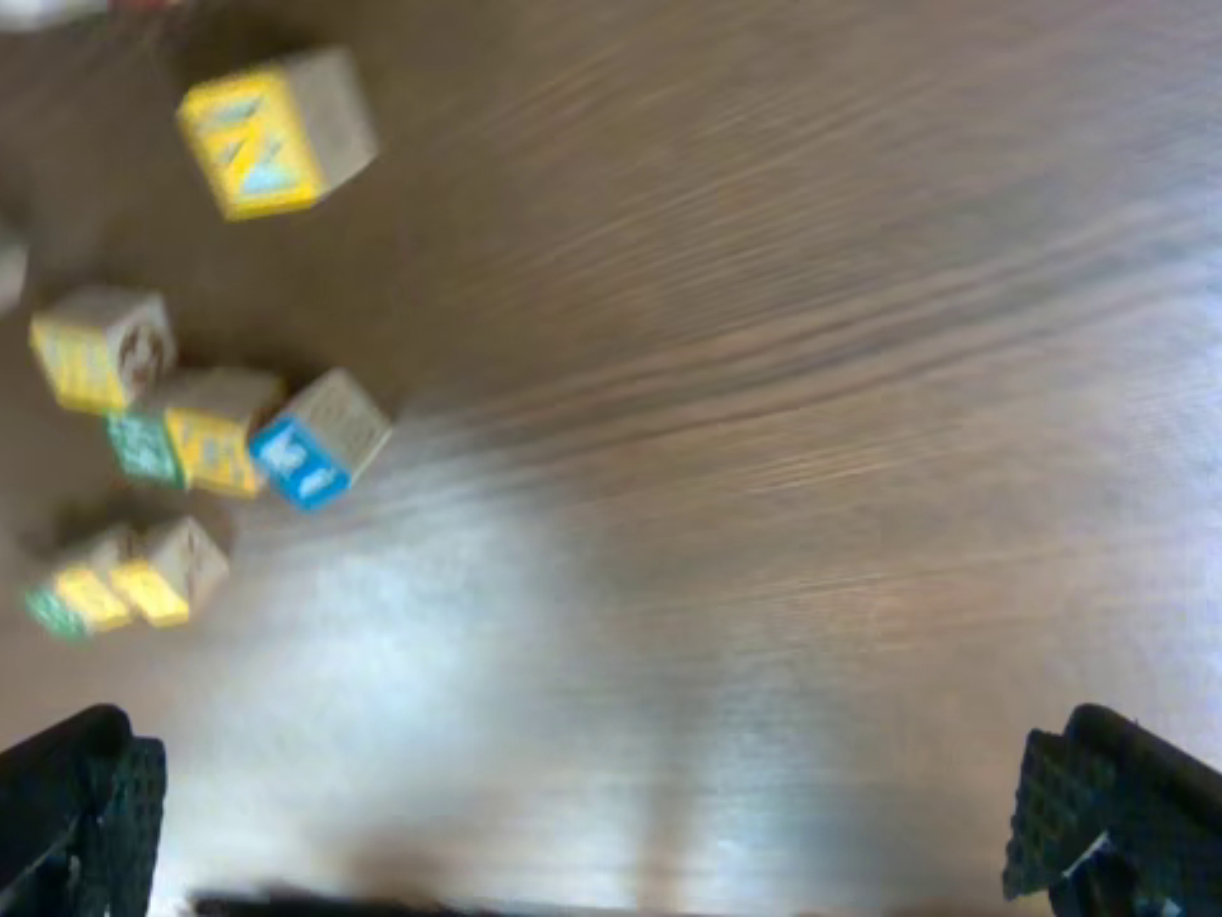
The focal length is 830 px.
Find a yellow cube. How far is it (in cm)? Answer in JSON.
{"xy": [276, 118], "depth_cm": 19.9}
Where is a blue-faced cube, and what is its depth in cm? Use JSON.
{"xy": [314, 447], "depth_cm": 26.8}
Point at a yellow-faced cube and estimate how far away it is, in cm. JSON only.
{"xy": [100, 340], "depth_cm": 27.1}
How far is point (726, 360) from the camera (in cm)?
23.6
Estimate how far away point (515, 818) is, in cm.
44.5
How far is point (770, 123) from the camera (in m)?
0.194
